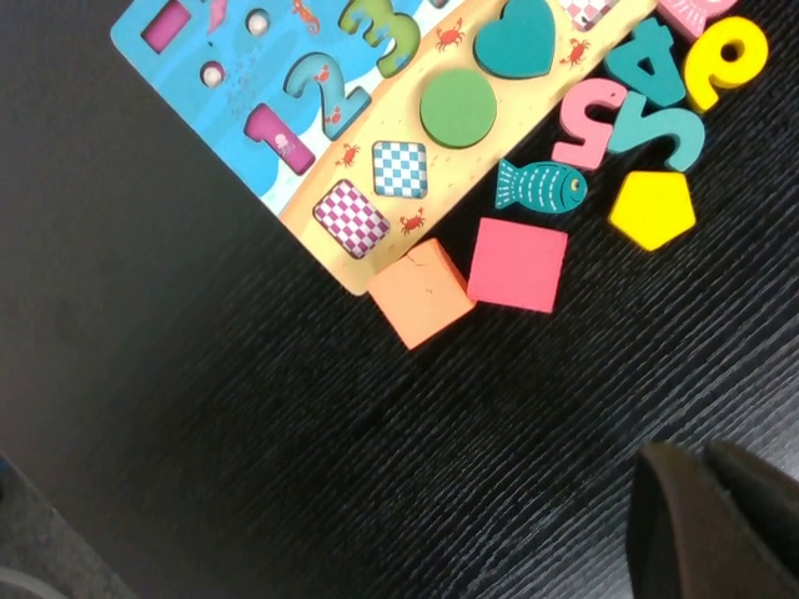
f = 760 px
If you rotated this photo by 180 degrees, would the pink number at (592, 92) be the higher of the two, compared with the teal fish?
no

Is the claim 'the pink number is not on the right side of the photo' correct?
no

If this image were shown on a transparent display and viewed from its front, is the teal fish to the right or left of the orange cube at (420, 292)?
right

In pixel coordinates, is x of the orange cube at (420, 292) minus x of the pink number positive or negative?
negative

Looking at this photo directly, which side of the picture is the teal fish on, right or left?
right

